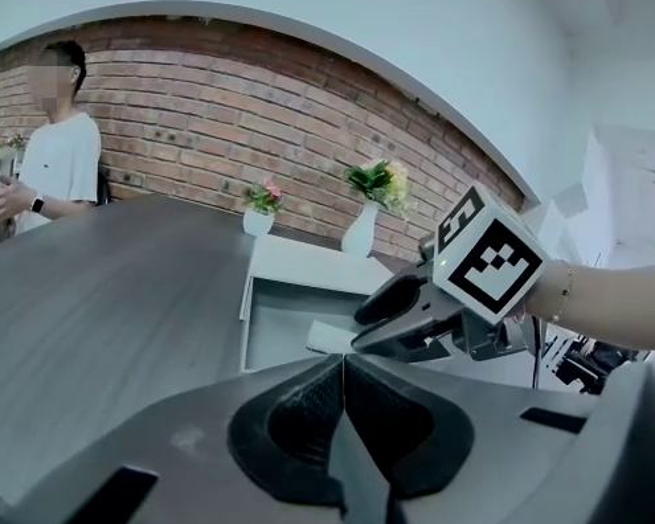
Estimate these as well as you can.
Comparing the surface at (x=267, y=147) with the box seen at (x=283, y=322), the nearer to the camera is the box seen at (x=283, y=322).
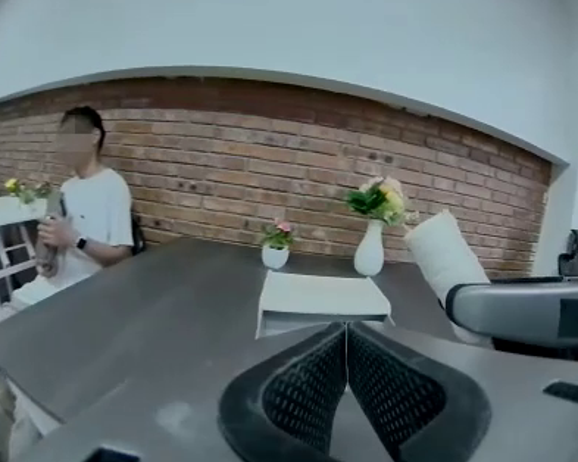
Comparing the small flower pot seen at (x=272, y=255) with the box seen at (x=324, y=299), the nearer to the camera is the box.
